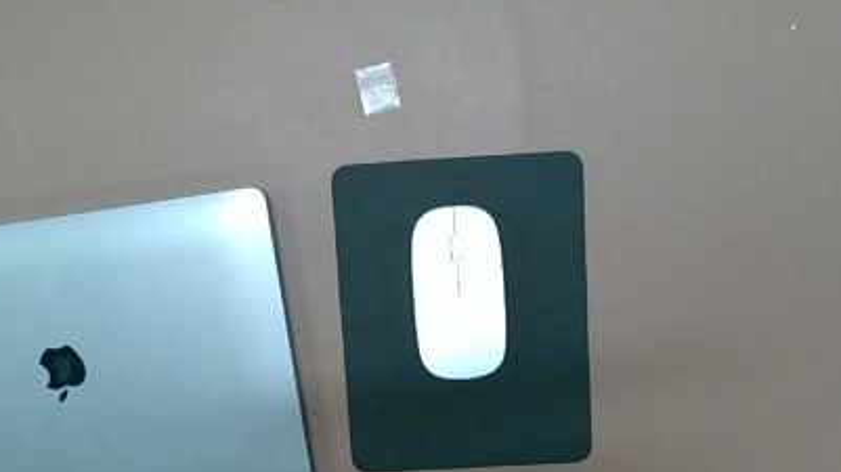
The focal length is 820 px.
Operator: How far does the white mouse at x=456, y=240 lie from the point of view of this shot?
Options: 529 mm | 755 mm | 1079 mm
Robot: 529 mm
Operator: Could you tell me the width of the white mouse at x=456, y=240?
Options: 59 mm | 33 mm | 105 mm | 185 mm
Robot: 59 mm
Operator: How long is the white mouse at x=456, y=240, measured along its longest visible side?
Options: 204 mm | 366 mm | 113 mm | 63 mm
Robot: 113 mm
